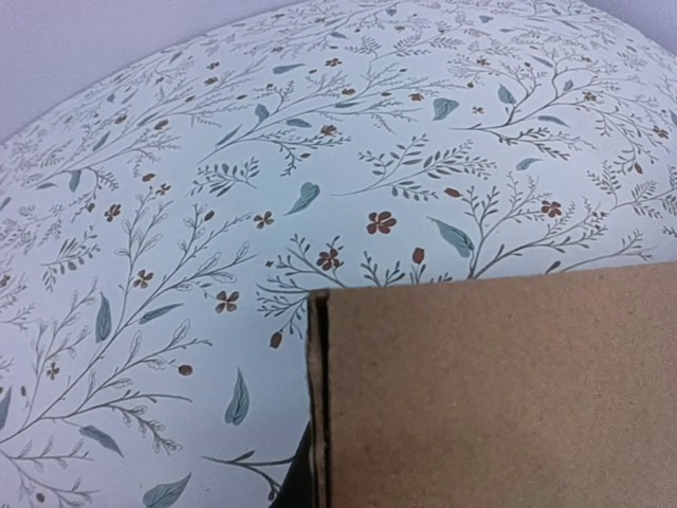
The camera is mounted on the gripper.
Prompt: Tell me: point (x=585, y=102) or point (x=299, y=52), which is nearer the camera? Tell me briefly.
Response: The nearer to the camera, of point (x=585, y=102) and point (x=299, y=52), is point (x=585, y=102).

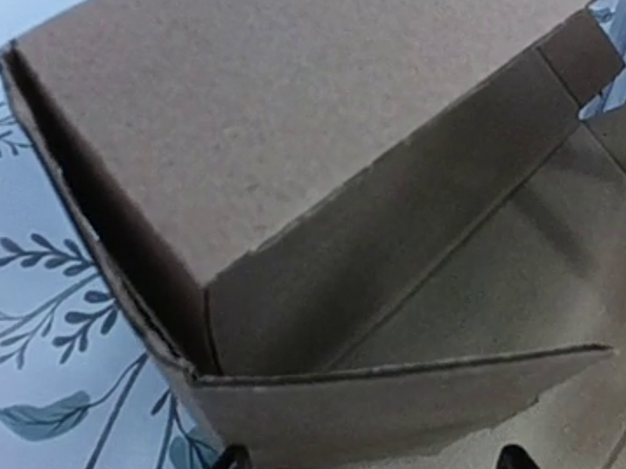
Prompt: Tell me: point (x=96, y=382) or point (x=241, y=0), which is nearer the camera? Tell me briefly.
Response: The nearer to the camera, of point (x=96, y=382) and point (x=241, y=0), is point (x=241, y=0).

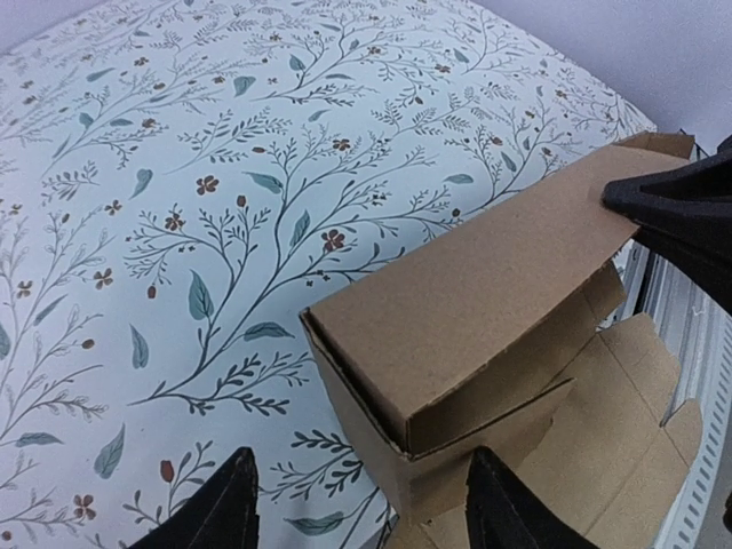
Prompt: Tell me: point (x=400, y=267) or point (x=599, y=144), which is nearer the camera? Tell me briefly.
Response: The nearer to the camera, of point (x=400, y=267) and point (x=599, y=144), is point (x=400, y=267).

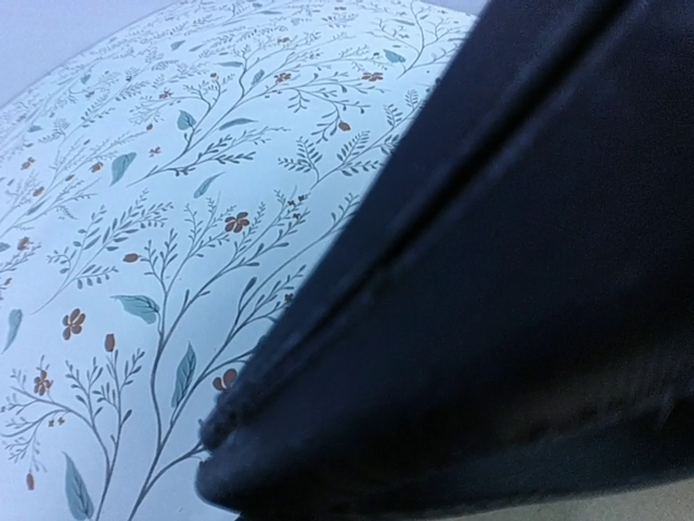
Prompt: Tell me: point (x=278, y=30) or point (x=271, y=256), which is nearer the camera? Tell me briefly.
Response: The nearer to the camera, of point (x=278, y=30) and point (x=271, y=256), is point (x=271, y=256).

